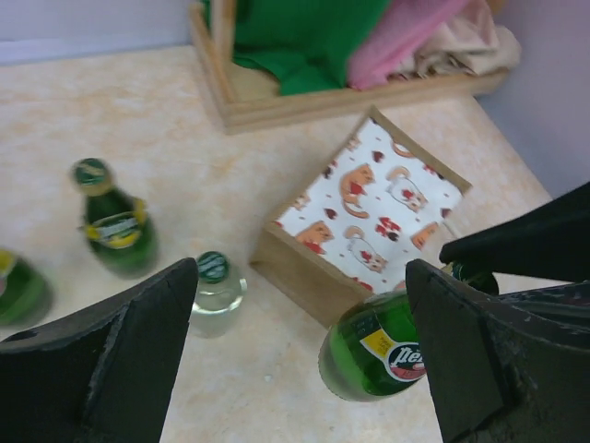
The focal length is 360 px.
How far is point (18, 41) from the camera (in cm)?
52.4
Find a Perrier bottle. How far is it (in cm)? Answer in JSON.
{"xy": [120, 231], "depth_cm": 32.4}
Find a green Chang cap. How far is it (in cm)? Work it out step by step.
Location: (214, 265)
Edges: (213, 251), (213, 283)
Size in the image = 283 − 251 = 32 px
Actual size ≈ 2.5 cm
Distance = focal length × actual size ÷ size in the image = 360 × 2.5 ÷ 32 = 28.1 cm
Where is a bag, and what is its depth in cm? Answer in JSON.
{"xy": [336, 246], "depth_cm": 36.4}
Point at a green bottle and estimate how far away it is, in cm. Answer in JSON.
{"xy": [25, 293], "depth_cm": 33.1}
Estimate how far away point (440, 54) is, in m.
0.645
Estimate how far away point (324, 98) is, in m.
0.553
